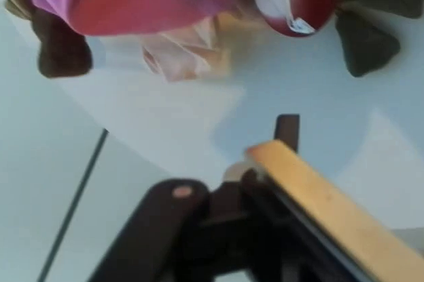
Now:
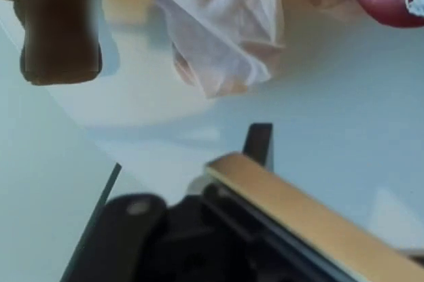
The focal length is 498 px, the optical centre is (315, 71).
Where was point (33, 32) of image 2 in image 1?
[46, 42]
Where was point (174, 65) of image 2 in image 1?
[145, 60]
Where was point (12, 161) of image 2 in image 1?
[16, 133]
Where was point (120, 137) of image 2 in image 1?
[107, 111]
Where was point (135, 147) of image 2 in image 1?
[118, 118]
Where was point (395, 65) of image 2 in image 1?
[302, 58]
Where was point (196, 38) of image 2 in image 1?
[158, 43]
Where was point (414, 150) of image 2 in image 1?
[322, 118]
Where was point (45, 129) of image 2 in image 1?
[42, 106]
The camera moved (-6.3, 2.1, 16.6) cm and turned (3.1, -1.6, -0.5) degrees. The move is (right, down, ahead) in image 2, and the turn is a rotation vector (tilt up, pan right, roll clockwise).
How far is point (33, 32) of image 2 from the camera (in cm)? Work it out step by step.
In image 1: (46, 42)
Lens distortion: small
Without the rotation = (46, 42) rotated by (-3.1, 1.6, 0.5) degrees = (64, 67)
Parallax in y = 67 - 32 = 35 px
Pixels from centre = 67 - 71 = -4 px
Depth = (focal length · move down - pixels from centre · move ahead) / parallax = (498 · 2.1 - (-4) · 16.6) / 35 = (1045.8 - (-66.4)) / 35 = 1112.2 / 35 = 31.8 cm
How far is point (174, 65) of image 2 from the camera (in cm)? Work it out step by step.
In image 1: (145, 60)
Lens distortion: small
Without the rotation = (145, 60) rotated by (-3.1, 1.6, 0.5) degrees = (160, 86)
Parallax in y = 86 - 65 = 21 px
Pixels from centre = 86 - 71 = 15 px
Depth = (focal length · move down - pixels from centre · move ahead) / parallax = (498 · 2.1 - 15 · 16.6) / 21 = (1045.8 - 249) / 21 = 796.8 / 21 = 37.9 cm
